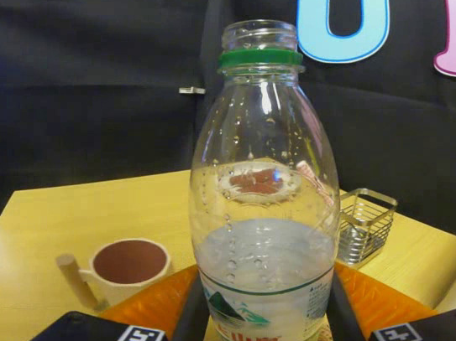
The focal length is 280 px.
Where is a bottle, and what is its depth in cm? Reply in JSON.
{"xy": [264, 201], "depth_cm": 9.2}
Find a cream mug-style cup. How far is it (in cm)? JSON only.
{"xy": [129, 266], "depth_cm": 23.2}
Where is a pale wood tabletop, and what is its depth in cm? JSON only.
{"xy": [60, 218], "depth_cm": 39.2}
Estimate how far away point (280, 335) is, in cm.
9.8
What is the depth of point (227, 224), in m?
0.094
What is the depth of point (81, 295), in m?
0.208
